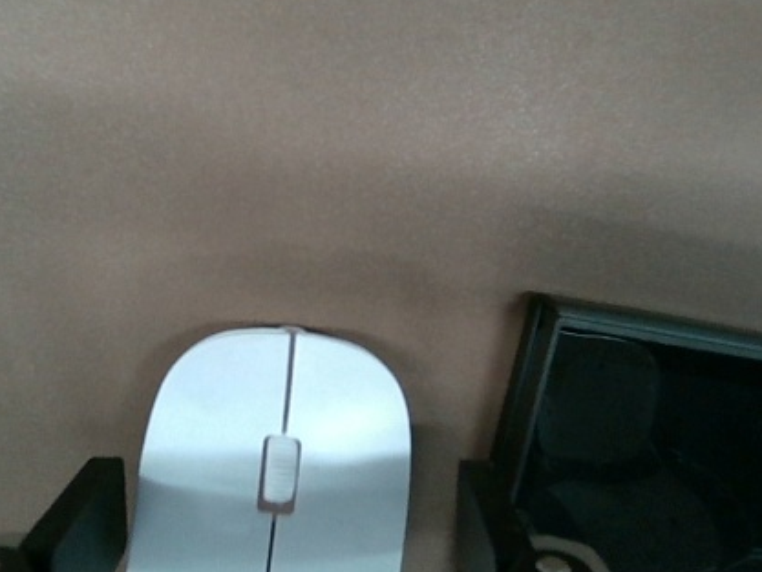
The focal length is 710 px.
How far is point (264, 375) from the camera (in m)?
0.14
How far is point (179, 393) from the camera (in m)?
0.14
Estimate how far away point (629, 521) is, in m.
0.15
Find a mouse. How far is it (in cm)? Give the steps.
Location: (275, 468)
Opposite edges: (137, 496), (407, 520)
Apparent span = √((407 − 137)² + (520 − 496)²) = 271 px
True span ≈ 5.4 cm
Depth = focal length × true span / apparent span = 710 × 5.4 / 271 = 14.1 cm
